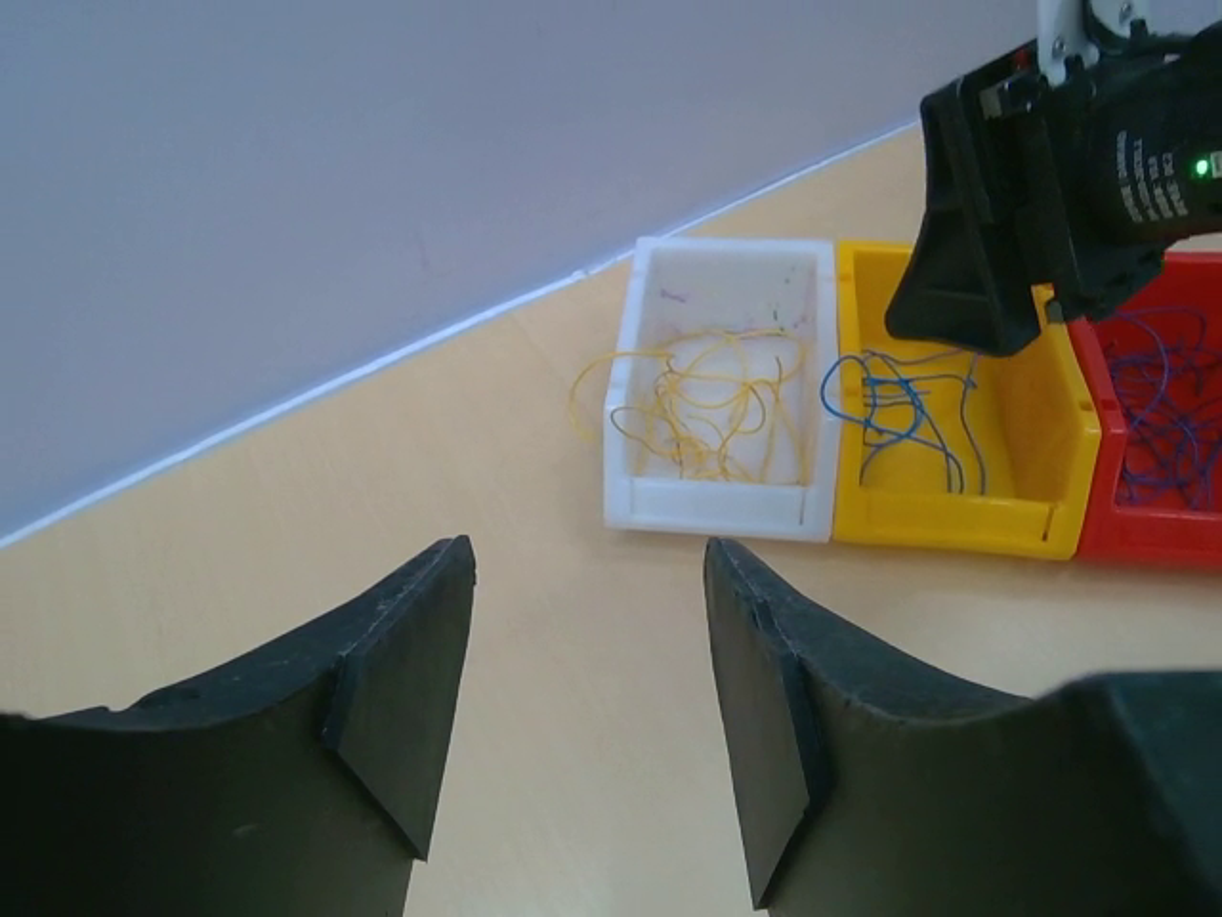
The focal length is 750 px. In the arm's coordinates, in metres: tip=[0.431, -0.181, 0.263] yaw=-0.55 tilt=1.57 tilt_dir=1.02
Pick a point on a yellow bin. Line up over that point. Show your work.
Yellow bin: pixel (1028, 409)
Going straight down, the gripper lands at: (656, 841)
Offset right in the picture ≈ 0.221 m
Offset up in the picture ≈ 0.211 m
Picture right, in the arm's axes = (cos(yaw), sin(yaw)) = (cos(-0.55), sin(-0.55)) = (0.853, -0.523)
Picture up, in the arm's axes = (-sin(yaw), cos(yaw)) = (0.523, 0.853)
Move = offset right × picture right + offset up × picture up = 0.221 × (0.853, -0.523) + 0.211 × (0.523, 0.853) = (0.299, 0.064) m
New position = tip + move = (0.431, -0.181) + (0.299, 0.064) = (0.730, -0.117) m
Length of the move = √(0.299² + 0.064²) = 0.306 m
Lined up already (within 0.02 m)? 0.306 ≥ 0.02, so no
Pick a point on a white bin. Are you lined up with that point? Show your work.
White bin: pixel (694, 285)
Going straight down, the gripper lands at: (656, 841)
Offset right in the picture ≈ 0.039 m
Offset up in the picture ≈ 0.315 m
Picture right, in the arm's axes = (cos(yaw), sin(yaw)) = (cos(-0.55), sin(-0.55)) = (0.853, -0.523)
Picture up, in the arm's axes = (-sin(yaw), cos(yaw)) = (0.523, 0.853)
Move = offset right × picture right + offset up × picture up = 0.039 × (0.853, -0.523) + 0.315 × (0.523, 0.853) = (0.198, 0.248) m
New position = tip + move = (0.431, -0.181) + (0.198, 0.248) = (0.629, 0.067) m
Length of the move = √(0.198² + 0.248²) = 0.317 m
Lined up (within 0.02 m)? 0.317 ≥ 0.02, so no
